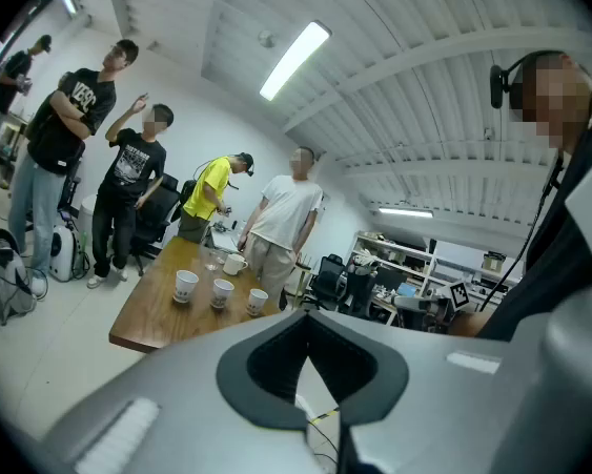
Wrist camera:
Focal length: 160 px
Does the cups at (x=223, y=292) or pixel (x=264, y=265) sit farther from the camera?
pixel (x=264, y=265)

At what distance from the camera does pixel (x=324, y=193) appear, in centimeters? No need to be exact. Don't use digits.
three hundred eleven centimetres

Which is the more distant of pixel (x=330, y=144) and pixel (x=224, y=320)?
pixel (x=330, y=144)

For this photo, is pixel (x=358, y=115) or pixel (x=227, y=104) closer to the camera?
pixel (x=358, y=115)

Tell me the distance from the camera to pixel (x=171, y=203). (Unit: centimeters) No need to be exact. Don't use digits.
one hundred seventy-seven centimetres

How much distance lies between the cups at (x=223, y=292) and pixel (x=358, y=115), point to point, in centimeters? No need to be exact. Don't use digits.
two hundred twenty-six centimetres

Estimate the real-world distance between pixel (x=171, y=203) and pixel (x=227, y=104). (Unit: centimeters) No need to be exact. Don't use digits.
one hundred seventy-two centimetres

